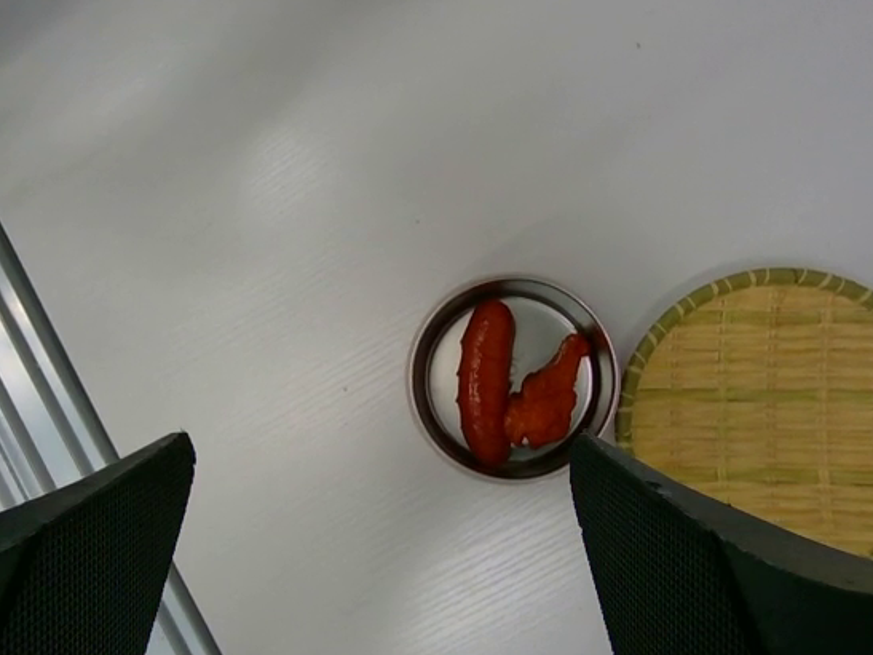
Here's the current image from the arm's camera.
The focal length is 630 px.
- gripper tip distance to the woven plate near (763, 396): 29.9 cm.
